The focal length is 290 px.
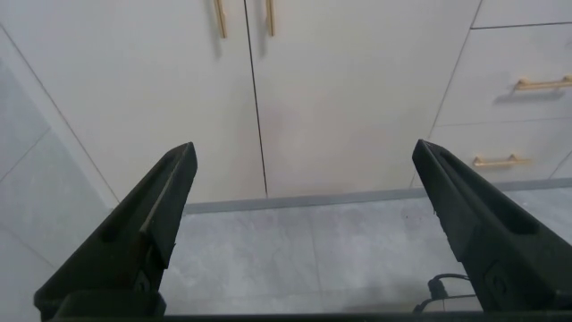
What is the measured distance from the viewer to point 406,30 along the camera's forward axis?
1.708ft

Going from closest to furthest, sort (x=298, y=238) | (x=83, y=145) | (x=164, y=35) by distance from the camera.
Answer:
(x=164, y=35) → (x=83, y=145) → (x=298, y=238)

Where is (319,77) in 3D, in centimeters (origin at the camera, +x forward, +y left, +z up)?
(56.9, -6.8, 17.0)

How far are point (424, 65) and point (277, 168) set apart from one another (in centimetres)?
39.9

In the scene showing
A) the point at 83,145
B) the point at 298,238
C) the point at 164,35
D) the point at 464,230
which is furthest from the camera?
the point at 298,238

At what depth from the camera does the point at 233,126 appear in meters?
0.633

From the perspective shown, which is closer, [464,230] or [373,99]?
[464,230]

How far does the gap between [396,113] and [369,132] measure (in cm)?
7.3

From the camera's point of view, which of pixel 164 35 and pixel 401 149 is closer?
pixel 164 35

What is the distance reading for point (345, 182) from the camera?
0.804 metres

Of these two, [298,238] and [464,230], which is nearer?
[464,230]

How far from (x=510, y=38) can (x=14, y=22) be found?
87.3 centimetres

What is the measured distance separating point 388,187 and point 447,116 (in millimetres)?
259

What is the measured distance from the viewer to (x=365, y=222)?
884 millimetres

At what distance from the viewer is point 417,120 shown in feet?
2.199

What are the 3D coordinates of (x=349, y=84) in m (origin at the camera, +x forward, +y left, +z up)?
(0.587, -0.130, 0.160)

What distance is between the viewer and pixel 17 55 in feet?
1.597

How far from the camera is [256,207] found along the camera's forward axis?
90.7 cm

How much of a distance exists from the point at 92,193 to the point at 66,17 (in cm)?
41.9

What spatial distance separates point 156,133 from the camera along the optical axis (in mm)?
626

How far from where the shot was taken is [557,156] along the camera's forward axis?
0.825 m

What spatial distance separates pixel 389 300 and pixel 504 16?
66.9 centimetres

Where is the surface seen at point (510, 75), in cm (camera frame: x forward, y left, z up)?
(61.0, -48.4, 18.8)
